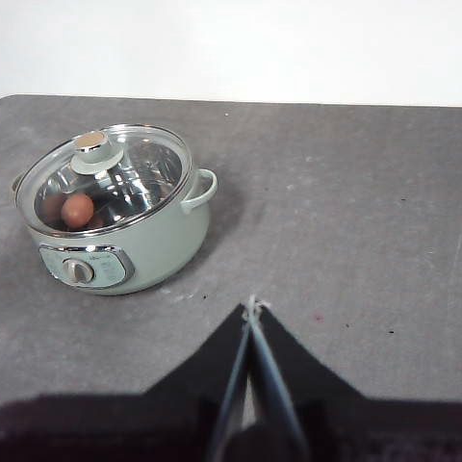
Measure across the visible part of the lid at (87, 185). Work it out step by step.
Actual size ≈ 23.2 cm
Edges: (21, 212), (186, 146)
Size in the image = sqrt((186 - 21)^2 + (212 - 146)^2) = 178 px
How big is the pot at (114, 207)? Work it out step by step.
Actual size ≈ 23.3 cm
Edges: (38, 247), (203, 168)
Size in the image = sqrt((203 - 38)^2 + (247 - 168)^2) = 183 px
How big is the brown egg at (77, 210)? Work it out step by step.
Actual size ≈ 4.9 cm
Edges: (65, 223), (89, 198)
Size in the image = sqrt((89 - 65)^2 + (223 - 198)^2) = 35 px
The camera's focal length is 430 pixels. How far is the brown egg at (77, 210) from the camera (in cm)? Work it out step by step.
Distance = focal length * actual size / size in the image = 430 * 4.9 / 35 = 60.2 cm
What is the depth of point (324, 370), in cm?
8.9
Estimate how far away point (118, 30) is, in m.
0.913
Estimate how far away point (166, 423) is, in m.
0.053
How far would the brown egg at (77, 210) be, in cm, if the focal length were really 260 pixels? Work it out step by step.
Distance = focal length * actual size / size in the image = 260 * 4.9 / 35 = 36.4 cm
